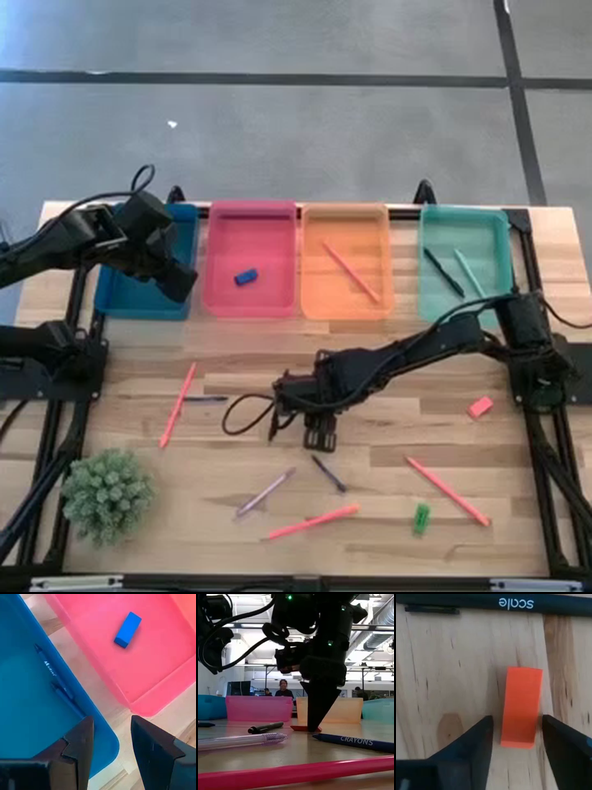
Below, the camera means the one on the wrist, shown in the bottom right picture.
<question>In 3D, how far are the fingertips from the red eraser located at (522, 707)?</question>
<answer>0.7 in</answer>
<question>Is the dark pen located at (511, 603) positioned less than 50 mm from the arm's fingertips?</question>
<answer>no</answer>
